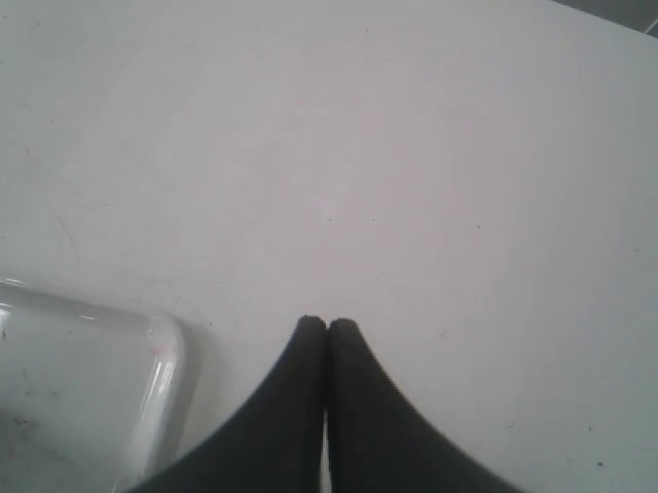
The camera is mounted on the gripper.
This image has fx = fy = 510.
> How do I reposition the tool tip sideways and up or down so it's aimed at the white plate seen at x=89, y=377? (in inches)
The offset is 5.4 inches to the left and 4.6 inches down.
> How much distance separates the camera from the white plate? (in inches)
That's 11.7 inches.
